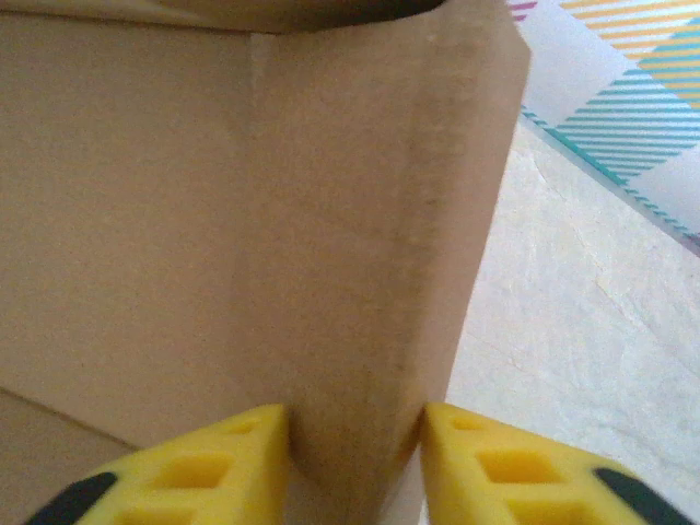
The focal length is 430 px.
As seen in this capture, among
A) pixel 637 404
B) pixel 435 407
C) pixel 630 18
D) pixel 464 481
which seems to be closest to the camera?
pixel 464 481

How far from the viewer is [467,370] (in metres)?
0.31

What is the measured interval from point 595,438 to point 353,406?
1.053ft

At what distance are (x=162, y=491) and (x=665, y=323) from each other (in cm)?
43.2

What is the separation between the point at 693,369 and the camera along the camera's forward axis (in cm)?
36.3

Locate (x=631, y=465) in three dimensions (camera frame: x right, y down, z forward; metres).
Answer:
(0.219, 0.154, 0.325)

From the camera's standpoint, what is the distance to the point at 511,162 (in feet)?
1.21

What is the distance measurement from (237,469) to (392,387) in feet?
0.10

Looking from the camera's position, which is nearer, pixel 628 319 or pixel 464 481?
pixel 464 481

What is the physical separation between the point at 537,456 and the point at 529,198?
0.33 metres

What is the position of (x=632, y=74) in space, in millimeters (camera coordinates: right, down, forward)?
(223, -147, 330)

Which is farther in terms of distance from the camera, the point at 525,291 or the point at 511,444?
the point at 525,291

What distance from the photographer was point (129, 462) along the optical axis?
0.07 meters

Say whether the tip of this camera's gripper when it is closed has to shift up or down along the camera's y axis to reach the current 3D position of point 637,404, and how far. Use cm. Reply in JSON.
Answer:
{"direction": "down", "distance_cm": 7.7}

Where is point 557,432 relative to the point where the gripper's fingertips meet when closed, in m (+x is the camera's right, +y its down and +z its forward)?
(0.156, 0.090, 0.224)

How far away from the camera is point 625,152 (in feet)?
1.27

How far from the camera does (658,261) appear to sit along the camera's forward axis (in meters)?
0.38

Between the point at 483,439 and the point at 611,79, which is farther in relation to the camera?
the point at 611,79

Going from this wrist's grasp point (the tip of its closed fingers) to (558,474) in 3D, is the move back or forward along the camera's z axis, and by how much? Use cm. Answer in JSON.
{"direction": "back", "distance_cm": 3.0}

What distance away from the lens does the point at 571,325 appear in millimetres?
343

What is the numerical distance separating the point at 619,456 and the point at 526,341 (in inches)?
4.39

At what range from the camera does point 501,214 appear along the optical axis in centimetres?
35.3

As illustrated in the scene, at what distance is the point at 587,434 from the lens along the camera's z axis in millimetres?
323

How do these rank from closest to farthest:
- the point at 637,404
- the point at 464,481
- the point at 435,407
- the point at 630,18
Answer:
the point at 464,481
the point at 435,407
the point at 630,18
the point at 637,404

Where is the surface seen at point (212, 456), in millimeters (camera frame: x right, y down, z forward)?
(-22, 32, 71)

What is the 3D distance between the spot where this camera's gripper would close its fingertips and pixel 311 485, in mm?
17

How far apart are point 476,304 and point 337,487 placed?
0.850ft
